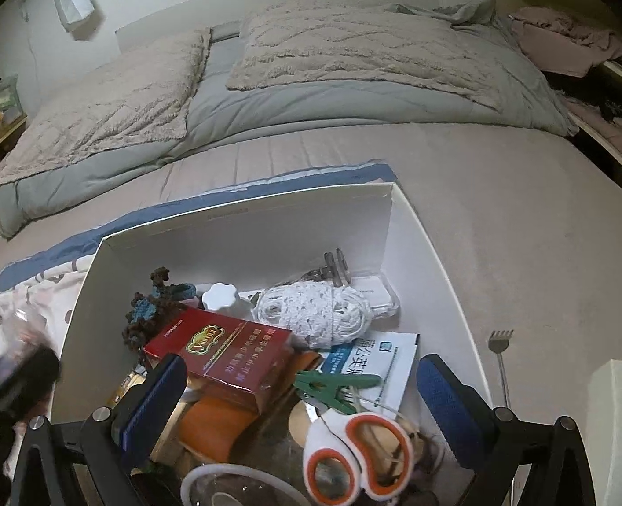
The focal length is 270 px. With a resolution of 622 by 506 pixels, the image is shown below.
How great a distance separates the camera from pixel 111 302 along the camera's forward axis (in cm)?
19.0

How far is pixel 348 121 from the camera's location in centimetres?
53.1

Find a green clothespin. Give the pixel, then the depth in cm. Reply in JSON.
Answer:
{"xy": [334, 388], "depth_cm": 14.6}

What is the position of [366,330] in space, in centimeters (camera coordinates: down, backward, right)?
(5.3, -18.0, 3.9)

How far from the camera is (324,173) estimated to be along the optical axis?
402mm

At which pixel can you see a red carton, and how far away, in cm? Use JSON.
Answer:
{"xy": [231, 358], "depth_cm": 14.4}

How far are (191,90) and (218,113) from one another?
5.24 inches

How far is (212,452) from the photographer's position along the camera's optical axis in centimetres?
10.9

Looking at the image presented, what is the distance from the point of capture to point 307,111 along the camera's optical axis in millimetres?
520

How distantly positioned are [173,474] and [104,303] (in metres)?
0.150

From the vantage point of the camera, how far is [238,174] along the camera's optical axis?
45.4cm

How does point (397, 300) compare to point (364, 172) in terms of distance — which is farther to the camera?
point (364, 172)

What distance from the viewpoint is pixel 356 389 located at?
0.480 ft

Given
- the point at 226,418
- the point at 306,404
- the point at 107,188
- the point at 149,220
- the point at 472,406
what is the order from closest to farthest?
1. the point at 472,406
2. the point at 226,418
3. the point at 306,404
4. the point at 149,220
5. the point at 107,188

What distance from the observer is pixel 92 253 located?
31.4 centimetres

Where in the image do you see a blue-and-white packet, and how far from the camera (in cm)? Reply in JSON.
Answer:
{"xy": [375, 362], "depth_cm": 16.7}

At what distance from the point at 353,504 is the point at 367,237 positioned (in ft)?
0.654

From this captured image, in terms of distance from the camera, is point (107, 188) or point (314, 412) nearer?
point (314, 412)

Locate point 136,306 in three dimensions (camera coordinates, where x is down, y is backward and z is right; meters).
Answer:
(0.041, -0.188, -0.145)

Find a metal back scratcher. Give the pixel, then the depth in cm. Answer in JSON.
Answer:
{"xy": [501, 358], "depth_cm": 20.9}

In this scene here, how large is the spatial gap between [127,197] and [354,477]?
58.9cm
